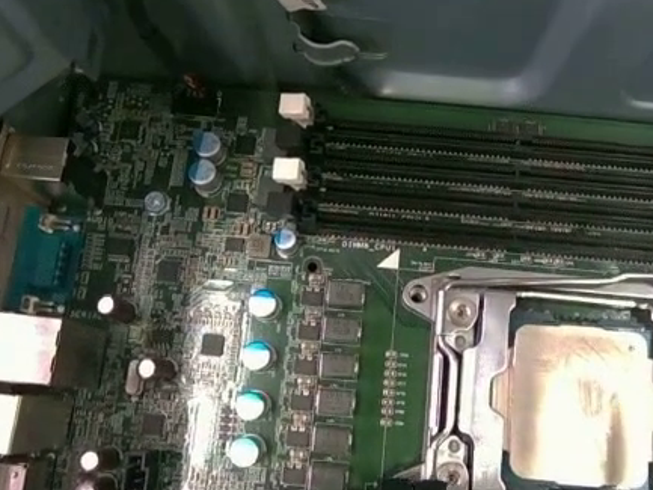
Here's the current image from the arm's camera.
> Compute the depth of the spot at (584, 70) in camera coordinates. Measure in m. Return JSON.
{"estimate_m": 0.168}
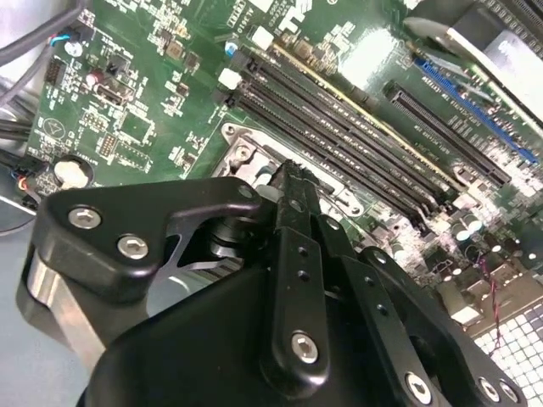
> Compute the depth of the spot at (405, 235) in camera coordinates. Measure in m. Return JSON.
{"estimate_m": 0.226}
